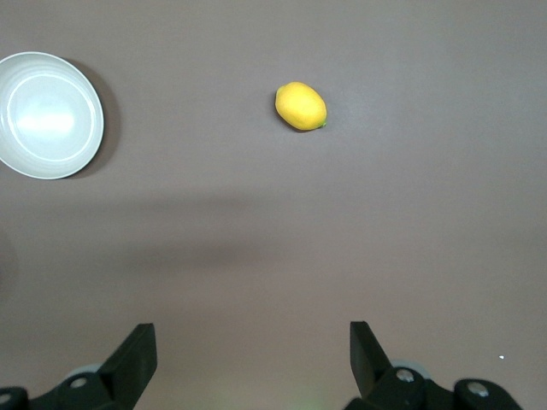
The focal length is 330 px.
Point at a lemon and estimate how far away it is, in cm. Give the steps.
Pixel: (299, 104)
Edges: (275, 106), (325, 106)
Size in the image = 325 − 275 = 50 px
Real size ≈ 7.8 cm
Depth = focal length × real size / size in the image = 330 × 7.8 / 50 = 51.5 cm
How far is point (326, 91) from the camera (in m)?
0.545
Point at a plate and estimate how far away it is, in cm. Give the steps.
Pixel: (52, 120)
Edges: (52, 55), (52, 178)
Size in the image = 178 − 55 = 123 px
Real size ≈ 19.8 cm
Depth = focal length × real size / size in the image = 330 × 19.8 / 123 = 53.1 cm
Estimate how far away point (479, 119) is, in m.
0.553
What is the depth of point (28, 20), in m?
0.521
